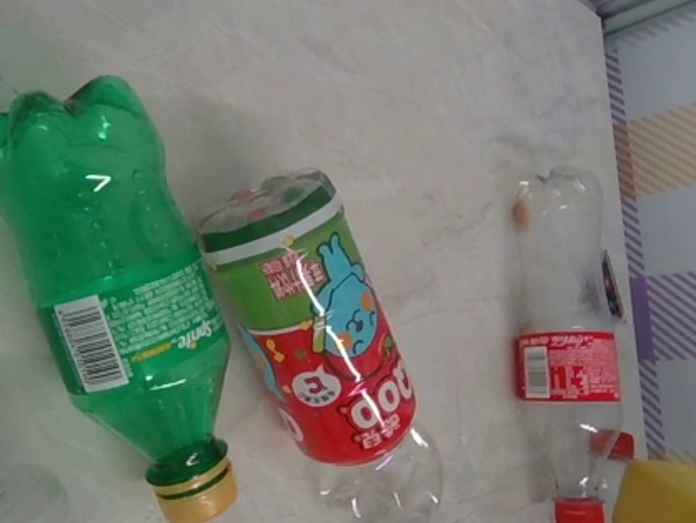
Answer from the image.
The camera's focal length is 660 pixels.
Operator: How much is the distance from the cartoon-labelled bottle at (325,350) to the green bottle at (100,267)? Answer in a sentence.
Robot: As the crow flies, the cartoon-labelled bottle at (325,350) to the green bottle at (100,267) is 9.9 cm.
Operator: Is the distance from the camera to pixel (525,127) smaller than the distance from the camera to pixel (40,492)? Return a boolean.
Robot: false
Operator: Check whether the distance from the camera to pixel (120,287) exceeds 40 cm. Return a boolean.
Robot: false
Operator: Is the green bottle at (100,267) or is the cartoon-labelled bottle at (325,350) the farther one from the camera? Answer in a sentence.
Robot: Measured from the camera, the farther of the green bottle at (100,267) and the cartoon-labelled bottle at (325,350) is the cartoon-labelled bottle.
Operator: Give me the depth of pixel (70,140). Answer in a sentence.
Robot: Along the camera's viewing axis, pixel (70,140) is 19.9 cm out.
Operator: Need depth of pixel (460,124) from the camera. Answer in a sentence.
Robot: From the viewpoint of this photo, pixel (460,124) is 47.5 cm away.
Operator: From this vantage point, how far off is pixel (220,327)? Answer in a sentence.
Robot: Pixel (220,327) lies at roughly 23.3 cm from the camera.
